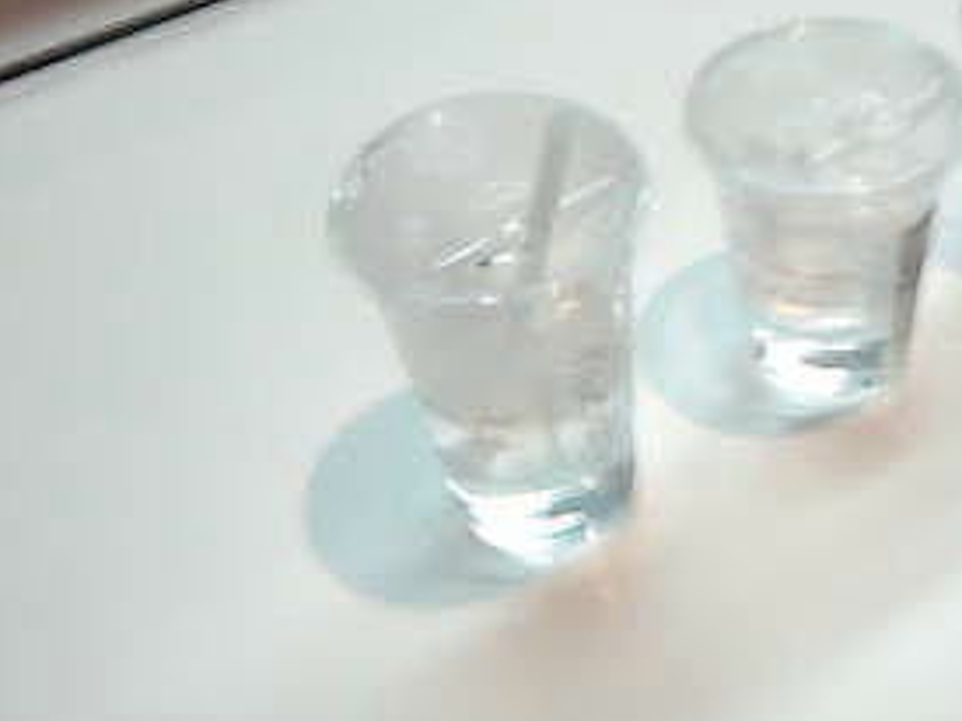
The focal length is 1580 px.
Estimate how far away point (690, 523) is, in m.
0.566
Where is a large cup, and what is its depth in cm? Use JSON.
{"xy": [491, 215], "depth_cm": 47.5}
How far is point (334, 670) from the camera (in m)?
0.530
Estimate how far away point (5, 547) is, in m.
0.573
